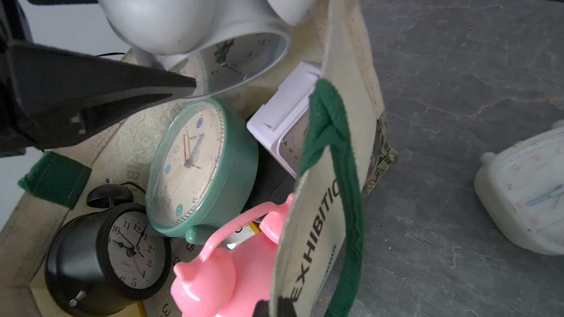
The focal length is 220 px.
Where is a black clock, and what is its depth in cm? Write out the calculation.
Location: (107, 257)
Opposite edges: (69, 221), (142, 300)
Apparent size = √((142 - 69)² + (300 - 221)²) = 108 px
True size ≈ 8.8 cm
Distance = focal length × true size / apparent size = 220 × 8.8 / 108 = 17.9 cm
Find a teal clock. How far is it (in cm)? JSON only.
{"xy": [197, 163], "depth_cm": 19.6}
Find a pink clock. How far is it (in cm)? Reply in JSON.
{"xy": [222, 296], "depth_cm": 11.9}
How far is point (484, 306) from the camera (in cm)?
21.0
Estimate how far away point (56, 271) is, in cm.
17.6
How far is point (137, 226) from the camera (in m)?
0.211
